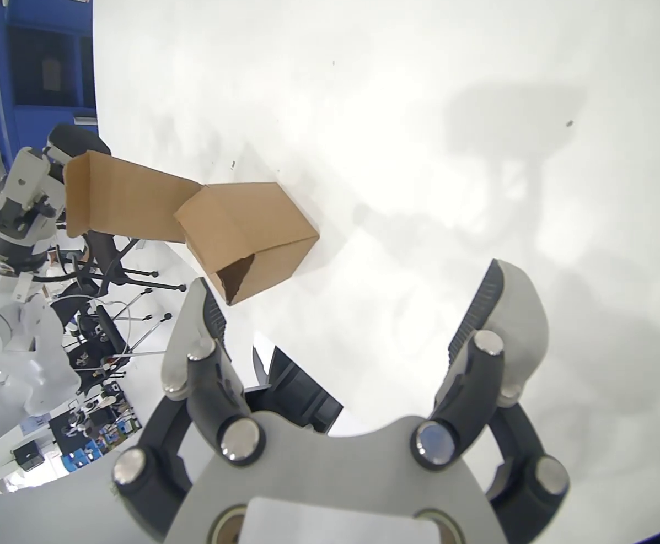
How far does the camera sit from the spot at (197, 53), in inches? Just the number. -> 11.7
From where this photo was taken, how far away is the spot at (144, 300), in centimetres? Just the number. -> 260.8
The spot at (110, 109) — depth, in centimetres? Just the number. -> 48.0
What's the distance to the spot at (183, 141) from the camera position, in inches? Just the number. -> 14.1
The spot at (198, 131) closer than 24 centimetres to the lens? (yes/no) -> no
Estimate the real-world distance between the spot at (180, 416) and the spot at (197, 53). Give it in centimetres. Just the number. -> 39.3
